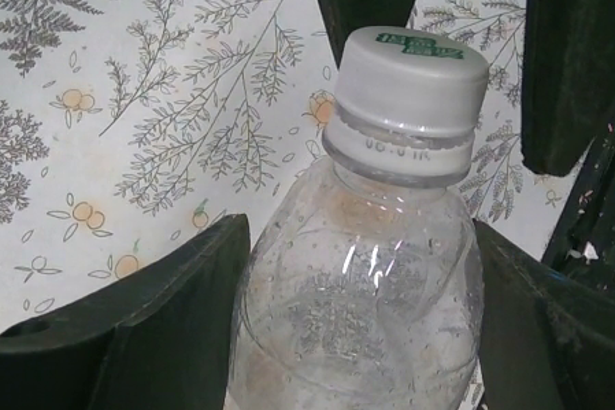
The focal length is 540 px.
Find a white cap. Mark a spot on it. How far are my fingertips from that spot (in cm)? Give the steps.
Where the fingertips would meet: at (356, 232), depth ≈ 14.9 cm
White cap: at (407, 82), depth ≈ 9.5 cm
Forward = object depth - fingertip depth = 9.5 - 14.9 = -5.4 cm
Right of the fingertips ≈ 0.9 cm
Down from the fingertips ≈ -3.3 cm
Total distance = √(forward² + right² + down²) = √((-5.4)² + 0.9² + (-3.3)²) = 6.4 cm
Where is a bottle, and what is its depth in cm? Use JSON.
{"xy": [359, 311], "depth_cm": 10.7}
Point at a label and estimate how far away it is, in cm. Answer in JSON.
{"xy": [419, 45], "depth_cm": 10.4}
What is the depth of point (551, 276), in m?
0.102
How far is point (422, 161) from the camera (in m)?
0.101
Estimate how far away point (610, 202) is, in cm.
33.2
